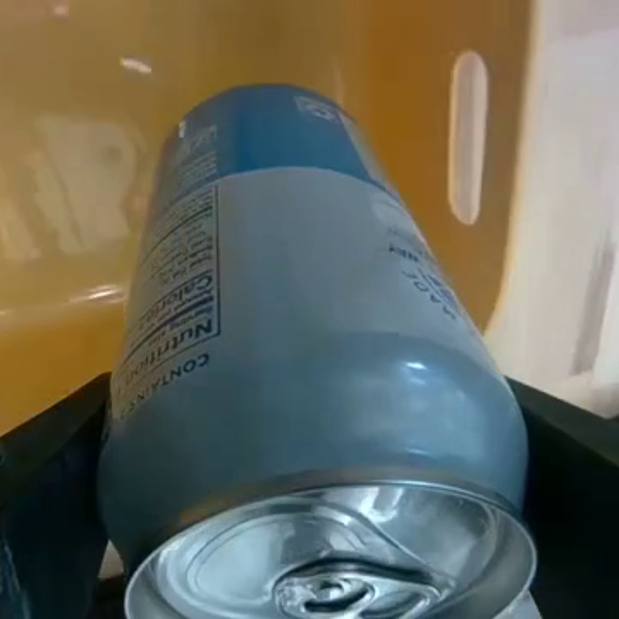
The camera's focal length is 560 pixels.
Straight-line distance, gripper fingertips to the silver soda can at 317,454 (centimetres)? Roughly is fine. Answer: Approx. 4 centimetres.
